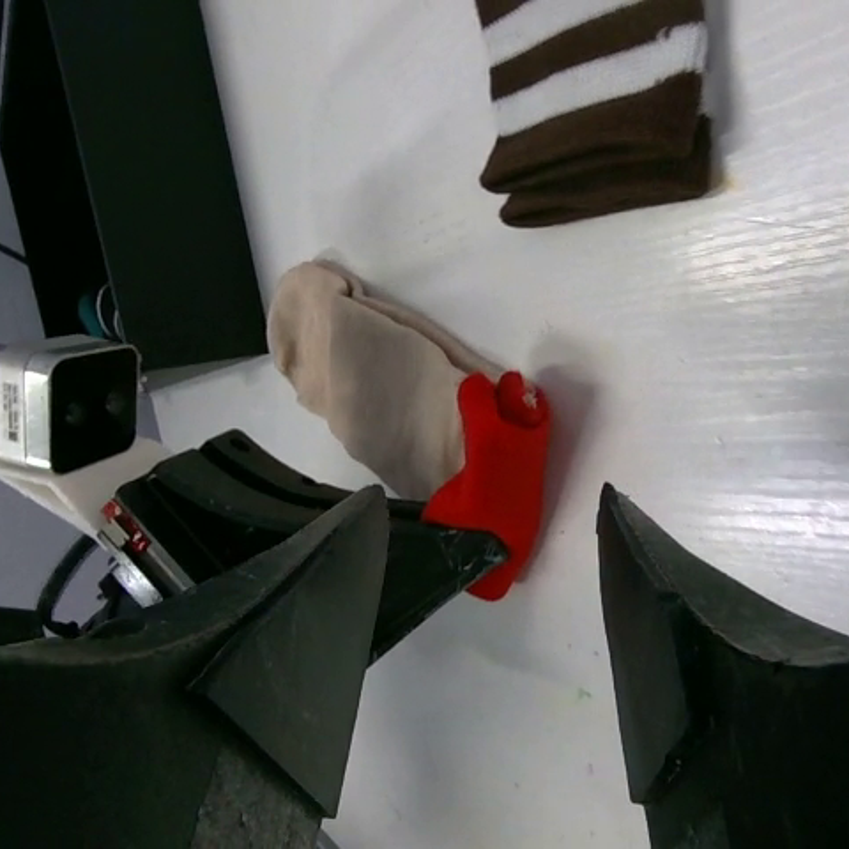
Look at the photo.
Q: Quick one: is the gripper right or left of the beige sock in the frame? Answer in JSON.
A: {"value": "right"}
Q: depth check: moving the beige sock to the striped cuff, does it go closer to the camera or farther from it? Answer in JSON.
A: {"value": "closer"}
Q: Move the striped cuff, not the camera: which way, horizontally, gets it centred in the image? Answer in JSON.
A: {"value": "left"}
